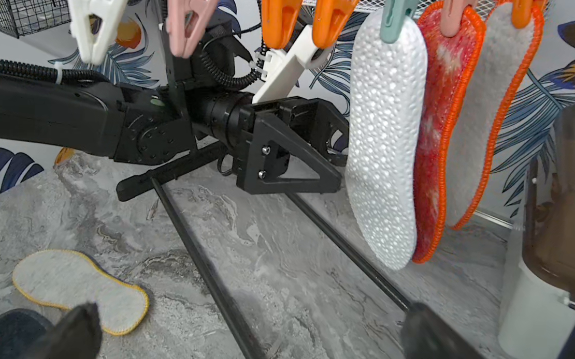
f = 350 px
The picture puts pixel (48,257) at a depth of 52 cm.
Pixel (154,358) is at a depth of 43 cm.
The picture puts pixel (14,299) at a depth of 48 cm.
